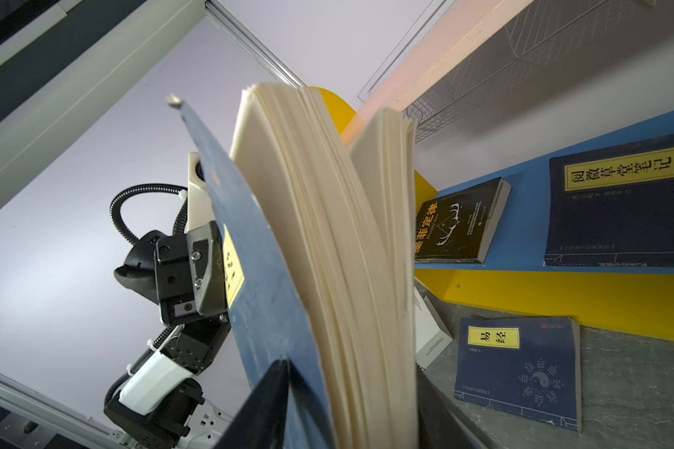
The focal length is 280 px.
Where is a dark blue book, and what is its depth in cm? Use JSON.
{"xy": [636, 209], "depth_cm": 27.1}
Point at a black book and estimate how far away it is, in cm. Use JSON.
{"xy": [456, 229], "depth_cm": 49.4}
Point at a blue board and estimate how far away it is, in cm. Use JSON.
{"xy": [520, 218], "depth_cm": 41.3}
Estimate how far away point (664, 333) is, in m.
0.318
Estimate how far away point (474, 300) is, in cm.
56.3
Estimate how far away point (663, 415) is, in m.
0.292
